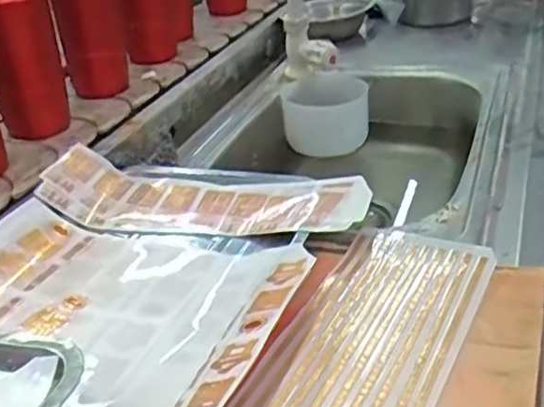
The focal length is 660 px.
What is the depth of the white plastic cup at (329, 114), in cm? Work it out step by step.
Edge pixels: (282, 114), (368, 114)
Actual span: about 12.5 cm
Span in pixels = 368 - 282 = 86 px
Depth = focal length * actual span / span in pixels = 660 * 12.5 / 86 = 95.9 cm
